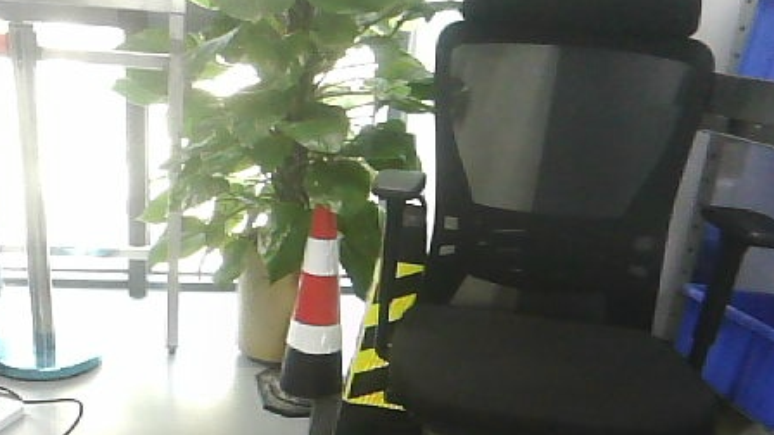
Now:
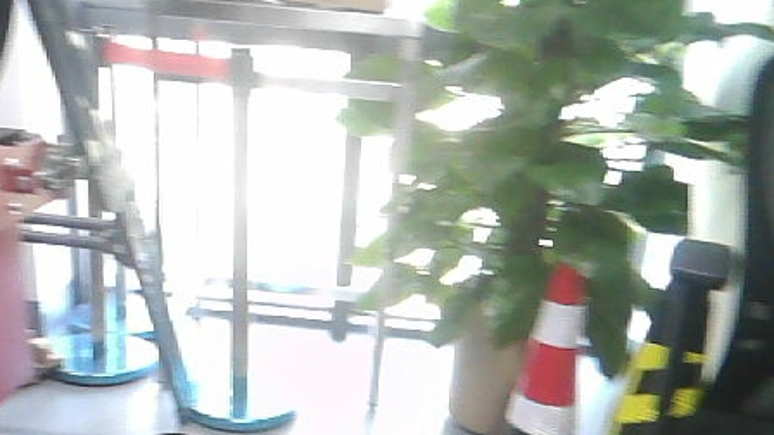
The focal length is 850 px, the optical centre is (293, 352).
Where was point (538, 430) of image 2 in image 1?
[311, 348]
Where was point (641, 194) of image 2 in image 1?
[374, 143]
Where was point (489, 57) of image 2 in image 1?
[245, 31]
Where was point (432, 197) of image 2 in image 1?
[206, 154]
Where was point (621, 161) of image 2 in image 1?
[360, 117]
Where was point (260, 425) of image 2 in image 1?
[66, 372]
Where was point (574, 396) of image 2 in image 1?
[337, 316]
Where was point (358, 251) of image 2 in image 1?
[146, 206]
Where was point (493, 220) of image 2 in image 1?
[265, 176]
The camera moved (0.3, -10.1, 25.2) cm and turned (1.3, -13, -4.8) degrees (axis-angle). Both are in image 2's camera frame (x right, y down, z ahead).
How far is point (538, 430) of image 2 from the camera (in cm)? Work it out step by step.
Match in image 1: (311, 348)
Lens distortion: small
Corrected for the turn = (311, 348) rotated by (-1.3, 13, 4.8) degrees = (508, 377)
Disparity in y = 377 − 430 = -53 px
Pixels from centre = 377 − 352 = 25 px
Depth = (focal length × move down − pixels from centre × move ahead) ÷ disparity = (850 × (-10.1) − 25 × 25.2) ÷ (-53) = (-8585 − 630) ÷ (-53) = -9215 ÷ (-53) = 173.9 cm
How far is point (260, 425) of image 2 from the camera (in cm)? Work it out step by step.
Match in image 1: (66, 372)
Lens distortion: small
Corrected for the turn = (66, 372) rotated by (-1.3, 13, 4.8) degrees = (262, 380)
Disparity in y = 380 − 425 = -45 px
Pixels from centre = 380 − 352 = 28 px
Depth = (focal length × move down − pixels from centre × move ahead) ÷ disparity = (850 × (-10.1) − 28 × 25.2) ÷ (-45) = (-8585 − 705.6) ÷ (-45) = -9290.6 ÷ (-45) = 206.5 cm
